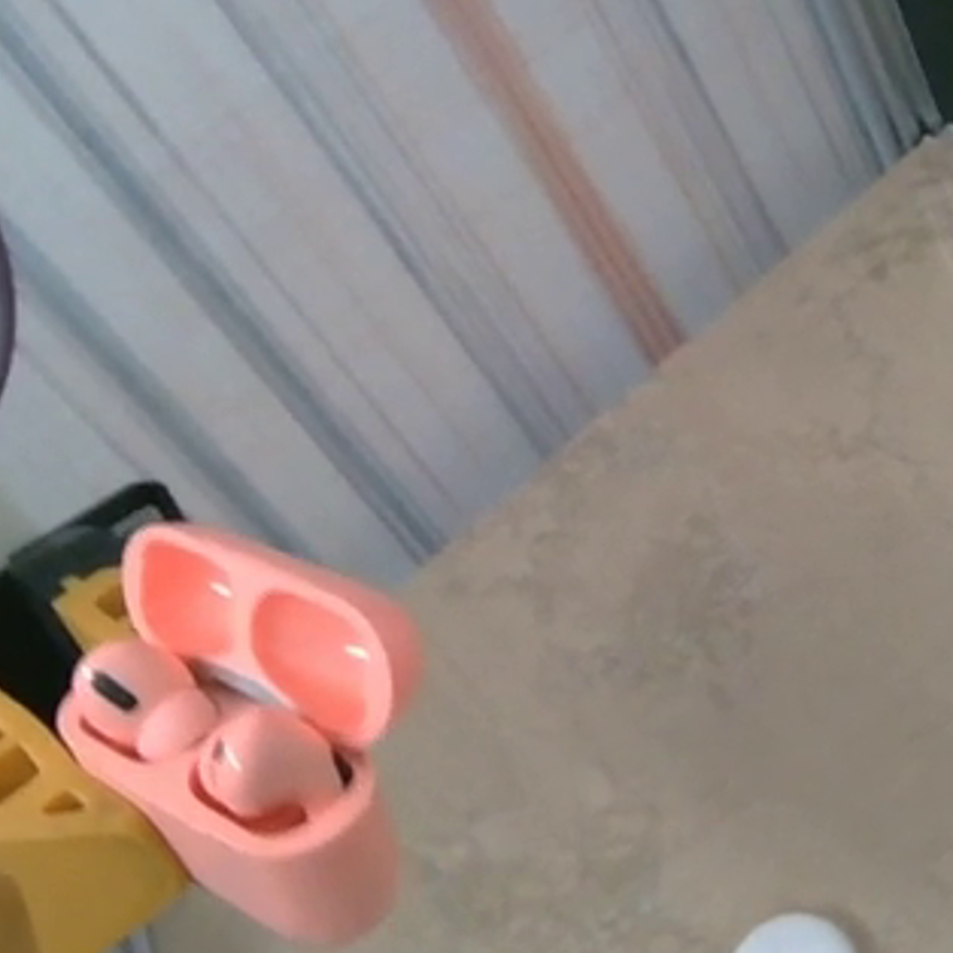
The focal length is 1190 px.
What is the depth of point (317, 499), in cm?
78.7
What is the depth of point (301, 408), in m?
0.765
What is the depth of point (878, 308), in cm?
72.1
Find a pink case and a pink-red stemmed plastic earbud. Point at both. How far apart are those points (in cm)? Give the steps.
Pink case: at (238, 608), depth: about 17.5 cm
Pink-red stemmed plastic earbud: at (141, 705), depth: about 17.3 cm
Offset in the image plane: about 2.0 cm
Depth offset = 17.5 - 17.3 = 0.2 cm
Total distance = sqrt(offset in the image plane^2 + depth offset^2) = sqrt(2.0^2 + 0.2^2) = 2.0 cm
